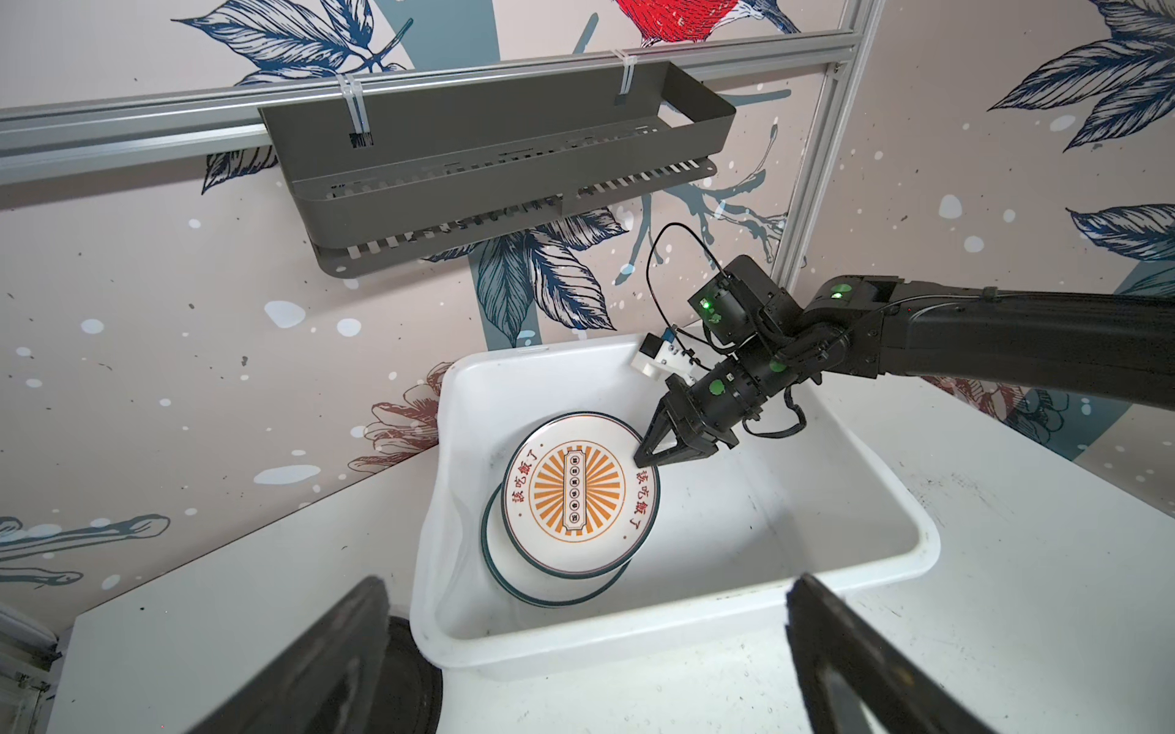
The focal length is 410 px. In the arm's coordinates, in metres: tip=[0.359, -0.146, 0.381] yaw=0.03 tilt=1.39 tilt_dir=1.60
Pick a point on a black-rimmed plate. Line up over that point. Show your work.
Black-rimmed plate: pixel (540, 588)
Going straight down, the gripper lands: below the image
Gap right in the image ≈ -0.055 m
Gap up in the image ≈ 0.165 m
Image right, in the arm's axes = (cos(yaw), sin(yaw)) = (cos(0.03), sin(0.03)) = (1.000, 0.030)
Image up, in the arm's axes = (-sin(yaw), cos(yaw)) = (-0.030, 1.000)
Move = gap right · image right + gap up · image up = -0.055 · (1.000, 0.030) + 0.165 · (-0.030, 1.000) = (-0.060, 0.163) m
Target = tip + move = (0.359, -0.146) + (-0.060, 0.163) = (0.299, 0.017) m
Length of the move = √((-0.060)² + 0.163²) = 0.174 m
Lined up before moving (within 0.02 m)? 0.174 ≥ 0.02, so no
